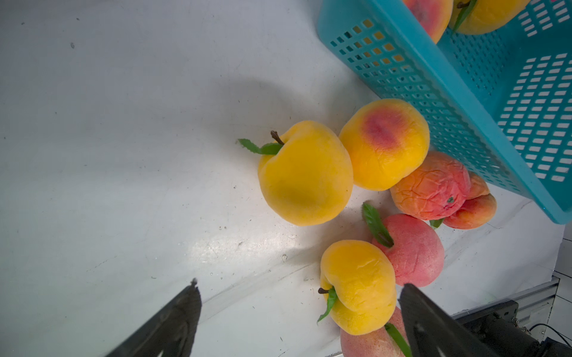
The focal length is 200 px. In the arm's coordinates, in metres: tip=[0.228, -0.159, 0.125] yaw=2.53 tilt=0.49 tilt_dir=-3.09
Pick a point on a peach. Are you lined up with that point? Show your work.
Peach: at (430, 194)
Going straight down, the gripper lands at: (249, 215)
Offset right in the image ≈ 0.155 m
Offset up in the image ≈ 0.019 m
Image right, in the arm's axes = (cos(yaw), sin(yaw)) = (cos(2.53), sin(2.53)) = (-0.819, 0.574)
Image up, in the arm's axes = (-sin(yaw), cos(yaw)) = (-0.574, -0.819)
Move = offset right × image right + offset up × image up = 0.155 × (-0.819, 0.574) + 0.019 × (-0.574, -0.819) = (-0.138, 0.073) m
Target = tip + move = (0.228, -0.159) + (-0.138, 0.073) = (0.090, -0.086) m
Length of the move = √((-0.138)² + 0.073²) = 0.156 m
Lined up (within 0.02 m)? 0.156 ≥ 0.02, so no
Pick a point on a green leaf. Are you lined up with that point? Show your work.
Green leaf: at (378, 229)
Going straight down, the gripper lands at: (249, 215)
Offset right in the image ≈ 0.141 m
Offset up in the image ≈ -0.028 m
Image right, in the arm's axes = (cos(yaw), sin(yaw)) = (cos(2.53), sin(2.53)) = (-0.819, 0.574)
Image up, in the arm's axes = (-sin(yaw), cos(yaw)) = (-0.574, -0.819)
Move = offset right × image right + offset up × image up = 0.141 × (-0.819, 0.574) + (-0.028) × (-0.574, -0.819) = (-0.099, 0.104) m
Target = tip + move = (0.228, -0.159) + (-0.099, 0.104) = (0.129, -0.055) m
Length of the move = √((-0.099)² + 0.104²) = 0.144 m
Lined up (within 0.02 m)? 0.144 ≥ 0.02, so no
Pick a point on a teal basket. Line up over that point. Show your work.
Teal basket: at (487, 86)
Going straight down, the gripper lands at: (249, 215)
Offset right in the image ≈ 0.334 m
Offset up in the image ≈ 0.137 m
Image right, in the arm's axes = (cos(yaw), sin(yaw)) = (cos(2.53), sin(2.53)) = (-0.819, 0.574)
Image up, in the arm's axes = (-sin(yaw), cos(yaw)) = (-0.574, -0.819)
Move = offset right × image right + offset up × image up = 0.334 × (-0.819, 0.574) + 0.137 × (-0.574, -0.819) = (-0.352, 0.080) m
Target = tip + move = (0.228, -0.159) + (-0.352, 0.080) = (-0.124, -0.079) m
Length of the move = √((-0.352)² + 0.080²) = 0.361 m
Lined up before moving (within 0.02 m)? 0.361 ≥ 0.02, so no
